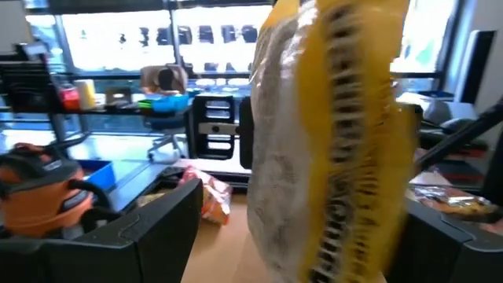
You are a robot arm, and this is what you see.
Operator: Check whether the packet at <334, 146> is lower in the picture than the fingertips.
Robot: No.
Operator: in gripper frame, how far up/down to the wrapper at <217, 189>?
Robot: Down 21.5 cm.
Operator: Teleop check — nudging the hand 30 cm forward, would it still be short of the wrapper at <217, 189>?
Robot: Yes.
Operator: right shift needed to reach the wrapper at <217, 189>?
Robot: No.
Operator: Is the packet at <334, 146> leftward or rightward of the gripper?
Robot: Right.
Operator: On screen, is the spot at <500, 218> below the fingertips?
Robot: Yes.
